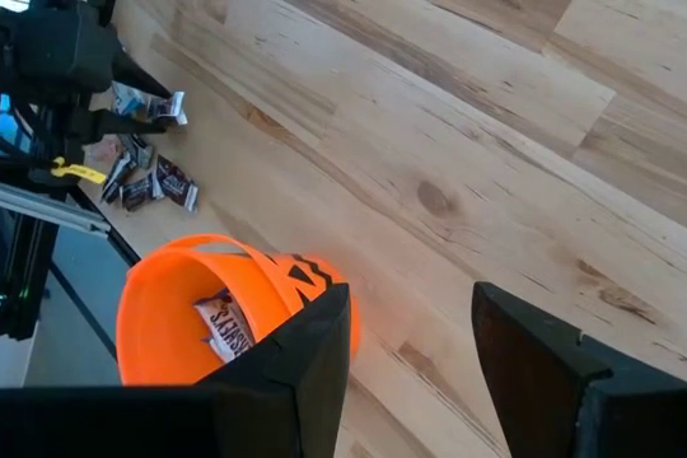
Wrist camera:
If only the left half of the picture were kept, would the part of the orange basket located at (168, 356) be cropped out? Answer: No
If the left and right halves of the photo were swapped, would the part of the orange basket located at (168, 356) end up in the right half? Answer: Yes
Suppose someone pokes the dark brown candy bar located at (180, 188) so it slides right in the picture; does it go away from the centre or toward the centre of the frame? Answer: Toward the centre
